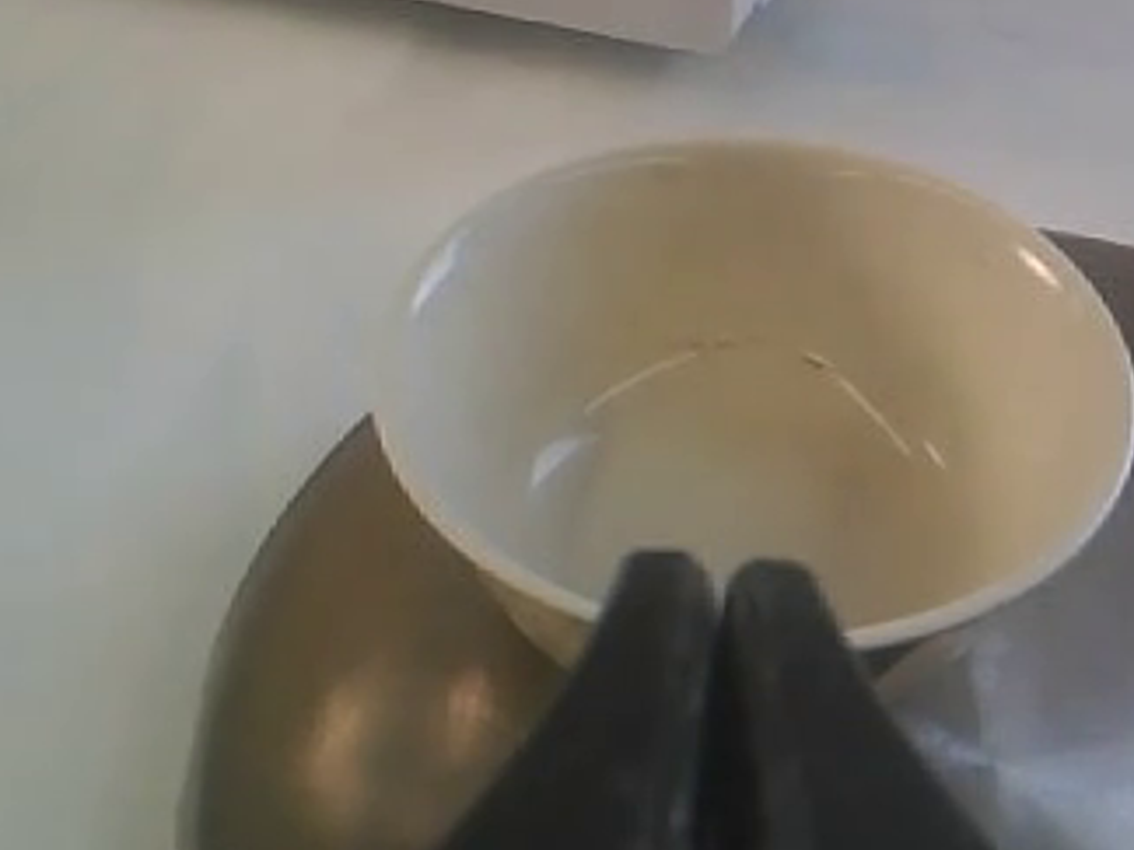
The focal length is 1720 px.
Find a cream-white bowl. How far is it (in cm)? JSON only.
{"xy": [729, 355], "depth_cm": 34.9}
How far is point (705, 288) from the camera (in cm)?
34.5
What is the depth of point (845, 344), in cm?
34.7
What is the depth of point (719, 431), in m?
0.337
